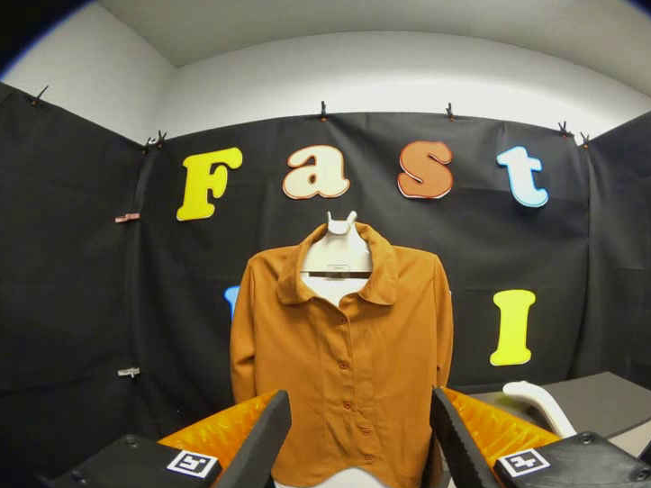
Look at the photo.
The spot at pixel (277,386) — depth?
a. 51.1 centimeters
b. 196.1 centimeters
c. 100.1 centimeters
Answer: a
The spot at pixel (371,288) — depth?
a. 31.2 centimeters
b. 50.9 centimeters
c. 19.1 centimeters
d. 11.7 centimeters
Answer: b
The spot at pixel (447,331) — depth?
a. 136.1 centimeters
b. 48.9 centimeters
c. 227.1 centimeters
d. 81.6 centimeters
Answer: b
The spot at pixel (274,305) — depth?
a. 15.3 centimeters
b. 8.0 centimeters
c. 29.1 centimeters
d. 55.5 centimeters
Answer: d
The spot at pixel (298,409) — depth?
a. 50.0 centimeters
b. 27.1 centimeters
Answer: a
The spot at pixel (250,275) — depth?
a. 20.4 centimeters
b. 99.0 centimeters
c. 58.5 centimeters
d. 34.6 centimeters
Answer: c
